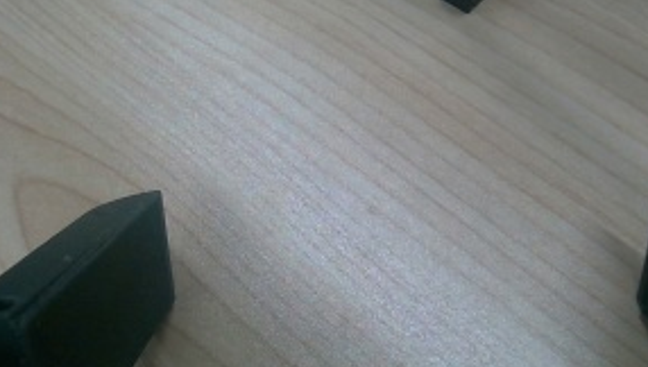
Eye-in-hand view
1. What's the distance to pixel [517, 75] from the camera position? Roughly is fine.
0.07 m
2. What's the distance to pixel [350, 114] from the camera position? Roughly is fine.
0.07 m
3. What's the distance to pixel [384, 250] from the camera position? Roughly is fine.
0.07 m
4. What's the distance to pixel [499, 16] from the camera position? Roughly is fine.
0.08 m
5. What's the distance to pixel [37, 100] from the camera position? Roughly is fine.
0.08 m
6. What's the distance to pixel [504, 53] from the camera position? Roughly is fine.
0.08 m
